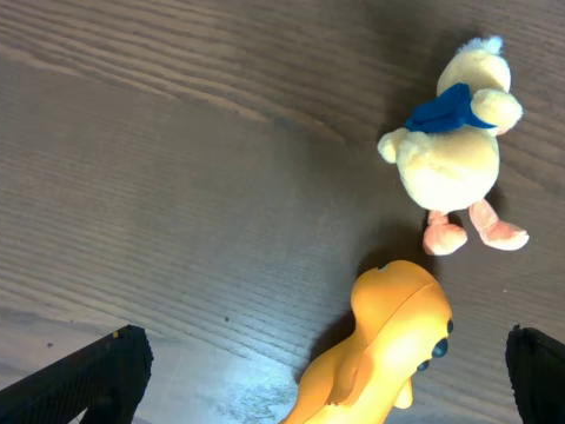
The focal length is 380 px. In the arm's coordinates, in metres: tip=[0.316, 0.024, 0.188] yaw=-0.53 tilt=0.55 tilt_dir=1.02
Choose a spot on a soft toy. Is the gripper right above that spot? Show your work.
Soft toy: at (443, 151)
Spot straight below the gripper: (319, 281)
Gap right in the picture ≈ 0.075 m
Gap up in the picture ≈ 0.087 m
Picture right, in the arm's axes = (cos(yaw), sin(yaw)) = (cos(-0.53), sin(-0.53)) = (0.863, -0.506)
Picture up, in the arm's axes = (-sin(yaw), cos(yaw)) = (0.506, 0.863)
Move = gap right · picture right + gap up · picture up = 0.075 · (0.863, -0.506) + 0.087 · (0.506, 0.863) = (0.109, 0.037) m
Target = tip + move = (0.316, 0.024) + (0.109, 0.037) = (0.425, 0.061) m
Distance to move = √(0.109² + 0.037²) = 0.115 m
Lined up (within 0.02 m)? 0.115 ≥ 0.02, so no
